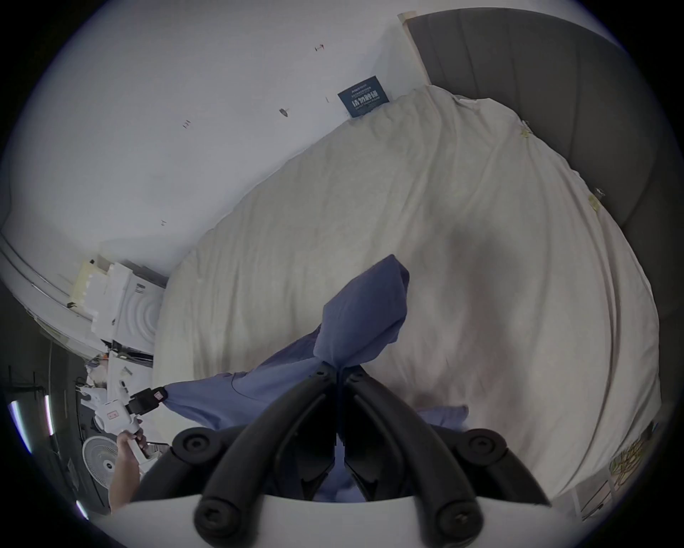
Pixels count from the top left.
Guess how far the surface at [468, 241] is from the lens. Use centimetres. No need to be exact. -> The depth is 25 cm.
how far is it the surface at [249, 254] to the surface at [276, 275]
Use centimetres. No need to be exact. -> Somewhere around 18 cm.
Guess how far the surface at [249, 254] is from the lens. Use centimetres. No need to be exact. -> That's 56 cm.
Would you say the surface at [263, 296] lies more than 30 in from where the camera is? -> No.
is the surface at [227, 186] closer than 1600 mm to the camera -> Yes.
